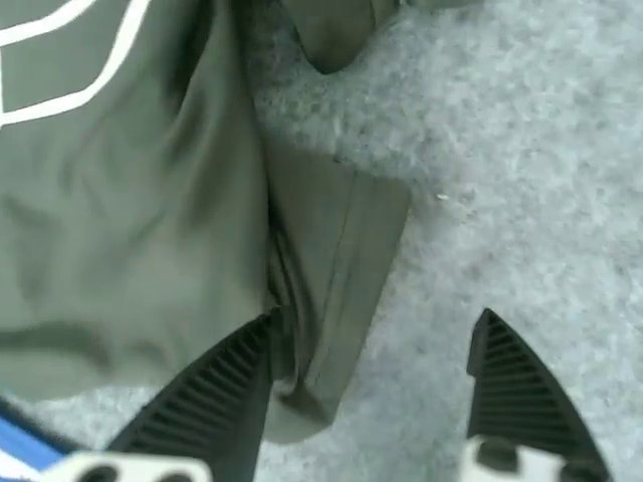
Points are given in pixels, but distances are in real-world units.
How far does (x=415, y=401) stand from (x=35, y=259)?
144 mm

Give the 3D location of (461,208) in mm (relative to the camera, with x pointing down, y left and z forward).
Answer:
(-11, -48, 154)

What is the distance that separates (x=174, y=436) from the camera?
0.084 metres

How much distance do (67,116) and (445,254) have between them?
0.128m

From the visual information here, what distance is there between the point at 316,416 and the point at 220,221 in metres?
0.080

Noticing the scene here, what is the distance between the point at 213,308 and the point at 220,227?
0.084ft

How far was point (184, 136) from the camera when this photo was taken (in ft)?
0.441

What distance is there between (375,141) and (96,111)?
85 millimetres

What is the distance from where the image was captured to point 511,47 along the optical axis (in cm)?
13.9

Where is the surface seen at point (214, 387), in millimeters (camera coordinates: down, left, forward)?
(31, 23, 98)

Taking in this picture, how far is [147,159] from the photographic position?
0.136 meters

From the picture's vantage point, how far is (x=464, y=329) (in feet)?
0.546

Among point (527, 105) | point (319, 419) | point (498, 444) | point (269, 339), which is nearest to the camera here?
point (498, 444)

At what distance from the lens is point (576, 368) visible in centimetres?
17.0

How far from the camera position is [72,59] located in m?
0.130

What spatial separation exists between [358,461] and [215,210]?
11.8cm

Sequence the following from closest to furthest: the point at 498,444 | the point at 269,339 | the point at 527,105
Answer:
the point at 498,444
the point at 269,339
the point at 527,105

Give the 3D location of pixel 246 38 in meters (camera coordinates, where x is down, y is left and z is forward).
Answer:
(-0.063, 0.023, 0.141)

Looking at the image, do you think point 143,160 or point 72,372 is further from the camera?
point 72,372

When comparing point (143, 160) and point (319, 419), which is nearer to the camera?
point (143, 160)

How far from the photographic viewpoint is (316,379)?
169mm

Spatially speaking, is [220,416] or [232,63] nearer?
[220,416]

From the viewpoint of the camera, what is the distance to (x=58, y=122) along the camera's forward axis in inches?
5.33
